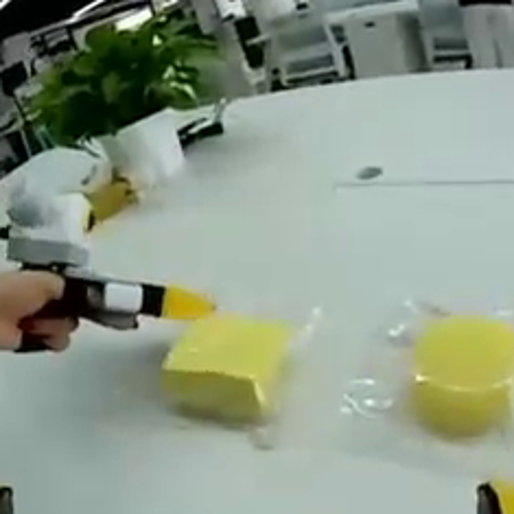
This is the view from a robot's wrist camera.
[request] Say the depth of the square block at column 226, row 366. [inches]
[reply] 13.1 inches.
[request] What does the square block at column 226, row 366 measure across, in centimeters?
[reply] 8.9 centimeters.
